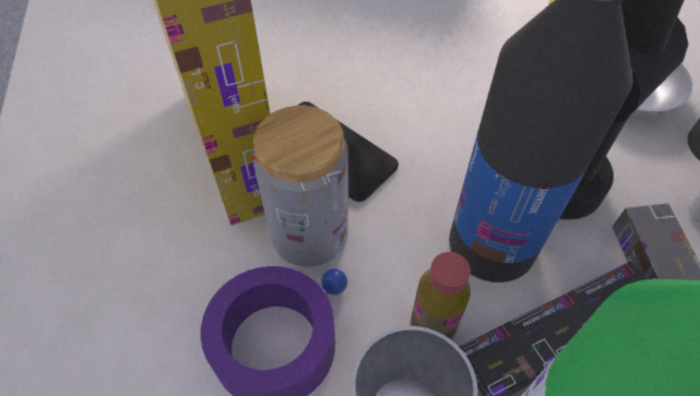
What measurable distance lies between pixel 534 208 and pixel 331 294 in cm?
19.9

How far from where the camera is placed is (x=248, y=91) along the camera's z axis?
17.91 inches

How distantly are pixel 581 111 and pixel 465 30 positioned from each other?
1.432ft

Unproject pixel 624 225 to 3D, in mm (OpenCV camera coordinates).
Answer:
(270, 27, 562)

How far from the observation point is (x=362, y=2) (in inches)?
31.23

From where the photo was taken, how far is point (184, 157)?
25.14 inches

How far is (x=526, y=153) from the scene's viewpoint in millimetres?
397

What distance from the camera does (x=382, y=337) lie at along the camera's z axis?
434mm

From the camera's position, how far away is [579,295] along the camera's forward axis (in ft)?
1.653

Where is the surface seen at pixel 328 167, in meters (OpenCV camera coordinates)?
(-0.017, -0.024, 0.445)

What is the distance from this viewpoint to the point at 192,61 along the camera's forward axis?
0.413m

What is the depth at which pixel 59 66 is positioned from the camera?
722 mm

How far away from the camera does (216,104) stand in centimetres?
45.3

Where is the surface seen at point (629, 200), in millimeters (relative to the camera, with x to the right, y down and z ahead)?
(296, 2, 605)
